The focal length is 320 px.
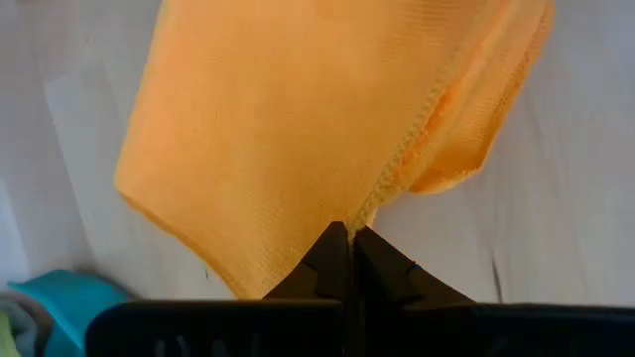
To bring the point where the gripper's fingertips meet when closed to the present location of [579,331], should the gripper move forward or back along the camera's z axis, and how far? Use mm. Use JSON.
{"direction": "back", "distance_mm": 74}

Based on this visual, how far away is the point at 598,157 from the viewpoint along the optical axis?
16.5 centimetres

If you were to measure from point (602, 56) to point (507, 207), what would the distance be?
91mm

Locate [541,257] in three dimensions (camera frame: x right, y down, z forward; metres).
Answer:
(0.119, 0.041, 0.171)

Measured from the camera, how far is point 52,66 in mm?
204

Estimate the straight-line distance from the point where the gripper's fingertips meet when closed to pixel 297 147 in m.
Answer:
0.07

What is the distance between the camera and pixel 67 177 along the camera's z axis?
207mm

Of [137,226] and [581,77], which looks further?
[137,226]

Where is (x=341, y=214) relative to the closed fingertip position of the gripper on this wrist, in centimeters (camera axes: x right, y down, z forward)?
(0.1, -0.3, 4.9)

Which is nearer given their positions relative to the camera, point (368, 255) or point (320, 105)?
point (368, 255)

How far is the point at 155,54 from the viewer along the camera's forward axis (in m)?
0.18

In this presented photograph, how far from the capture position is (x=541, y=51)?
16.7 cm

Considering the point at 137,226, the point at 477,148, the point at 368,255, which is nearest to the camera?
the point at 368,255

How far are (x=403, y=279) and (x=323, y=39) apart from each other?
13.4 cm

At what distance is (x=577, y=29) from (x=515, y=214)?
0.10 m

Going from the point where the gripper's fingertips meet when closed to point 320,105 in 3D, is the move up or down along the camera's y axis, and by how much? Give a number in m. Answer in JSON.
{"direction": "up", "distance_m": 0.058}

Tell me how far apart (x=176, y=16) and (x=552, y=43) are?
0.20 m

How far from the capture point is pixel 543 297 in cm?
17.2

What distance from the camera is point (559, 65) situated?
0.545ft

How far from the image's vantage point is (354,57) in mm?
158

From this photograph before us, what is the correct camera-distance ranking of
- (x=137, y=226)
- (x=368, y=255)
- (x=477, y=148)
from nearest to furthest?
(x=368, y=255), (x=477, y=148), (x=137, y=226)

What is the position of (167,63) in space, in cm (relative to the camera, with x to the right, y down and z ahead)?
(-8.6, -6.6, 18.0)

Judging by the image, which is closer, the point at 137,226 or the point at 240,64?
the point at 240,64

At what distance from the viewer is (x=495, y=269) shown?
174mm

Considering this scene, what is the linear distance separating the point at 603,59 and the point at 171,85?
0.757 ft

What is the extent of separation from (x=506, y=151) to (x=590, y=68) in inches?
2.30

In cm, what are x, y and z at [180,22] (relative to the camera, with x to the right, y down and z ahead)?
(-7.7, -8.8, 17.6)
